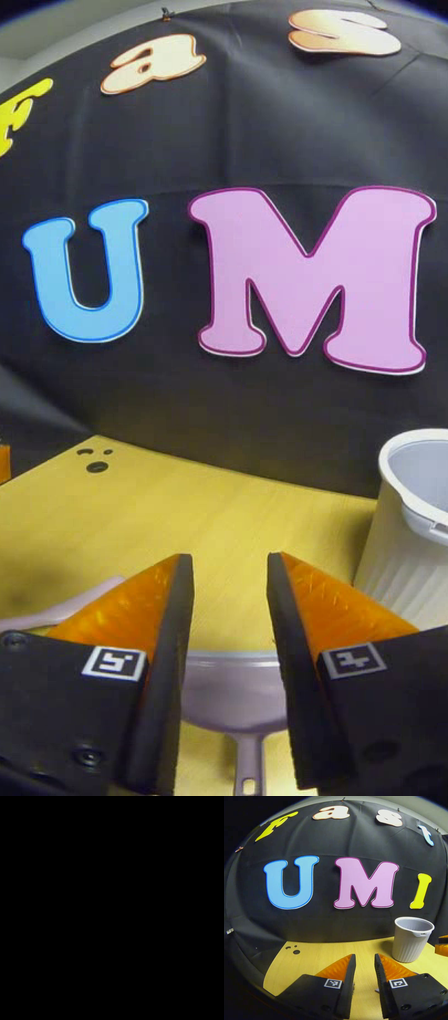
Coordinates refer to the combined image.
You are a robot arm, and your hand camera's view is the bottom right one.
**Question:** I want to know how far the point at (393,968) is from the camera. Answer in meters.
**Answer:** 0.074 m

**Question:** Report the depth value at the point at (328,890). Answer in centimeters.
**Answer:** 45.9 cm

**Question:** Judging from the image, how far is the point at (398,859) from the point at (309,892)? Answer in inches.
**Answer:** 19.1 in

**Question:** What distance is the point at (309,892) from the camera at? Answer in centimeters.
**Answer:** 45.9 cm

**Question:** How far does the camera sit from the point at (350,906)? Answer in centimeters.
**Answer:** 48.3 cm

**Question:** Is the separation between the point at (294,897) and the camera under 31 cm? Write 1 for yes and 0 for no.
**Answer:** 0

